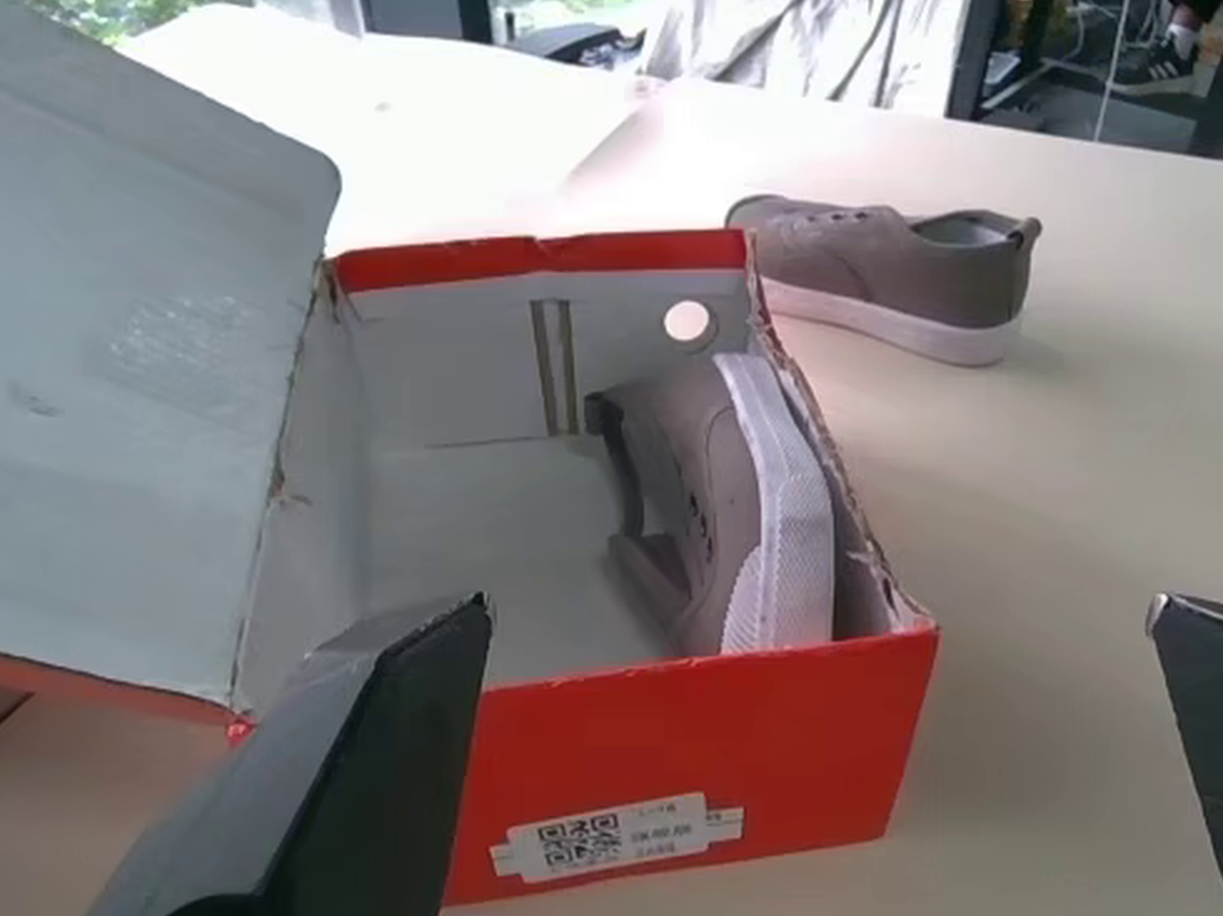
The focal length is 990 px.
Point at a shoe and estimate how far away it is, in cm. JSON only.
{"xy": [934, 288], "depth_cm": 42.3}
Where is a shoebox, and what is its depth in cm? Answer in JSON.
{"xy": [230, 445], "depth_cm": 22.8}
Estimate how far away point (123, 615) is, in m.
0.183
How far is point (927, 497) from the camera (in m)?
0.374
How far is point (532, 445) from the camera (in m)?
0.366
